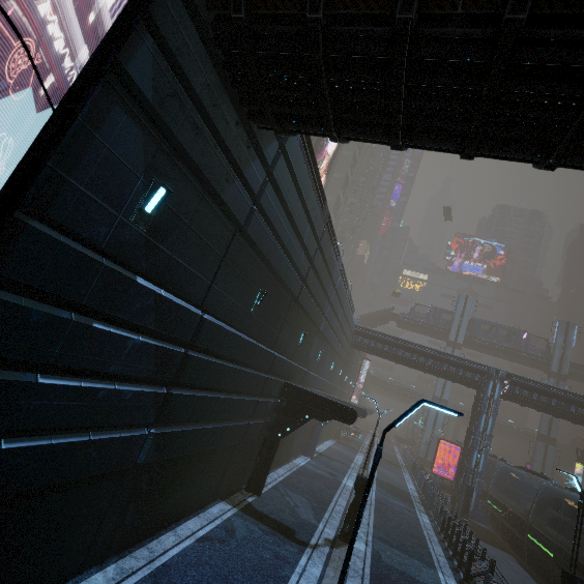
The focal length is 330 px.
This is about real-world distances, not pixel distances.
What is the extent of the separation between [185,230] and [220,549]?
30.0 ft

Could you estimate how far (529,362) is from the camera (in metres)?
51.1

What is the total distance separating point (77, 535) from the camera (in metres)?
6.56

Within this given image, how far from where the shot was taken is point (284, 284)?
12.4 meters

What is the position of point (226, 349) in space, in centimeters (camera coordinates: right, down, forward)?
(-190, 165, 958)

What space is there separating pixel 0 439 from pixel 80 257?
2683 millimetres

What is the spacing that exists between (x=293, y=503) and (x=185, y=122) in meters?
15.9

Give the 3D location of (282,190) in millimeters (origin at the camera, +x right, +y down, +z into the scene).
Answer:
(-301, -3099, 10044)

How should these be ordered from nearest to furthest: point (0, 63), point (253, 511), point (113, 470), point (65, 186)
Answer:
1. point (0, 63)
2. point (65, 186)
3. point (113, 470)
4. point (253, 511)

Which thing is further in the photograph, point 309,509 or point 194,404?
point 309,509

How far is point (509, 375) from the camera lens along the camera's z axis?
2892cm

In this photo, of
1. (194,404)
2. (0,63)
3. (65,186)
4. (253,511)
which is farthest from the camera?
(253,511)

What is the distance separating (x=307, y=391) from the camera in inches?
603

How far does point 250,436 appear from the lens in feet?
44.1

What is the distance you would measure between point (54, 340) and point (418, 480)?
35.6m

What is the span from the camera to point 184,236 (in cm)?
701

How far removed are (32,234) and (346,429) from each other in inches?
1749

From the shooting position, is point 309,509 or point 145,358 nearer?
point 145,358

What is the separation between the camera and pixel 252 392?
1244cm

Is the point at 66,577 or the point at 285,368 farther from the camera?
the point at 285,368

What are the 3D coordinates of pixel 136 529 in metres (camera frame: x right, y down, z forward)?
(-3.88, 5.91, 8.33)

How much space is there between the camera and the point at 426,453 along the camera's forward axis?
4780 centimetres

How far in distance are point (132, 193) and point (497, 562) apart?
24812mm
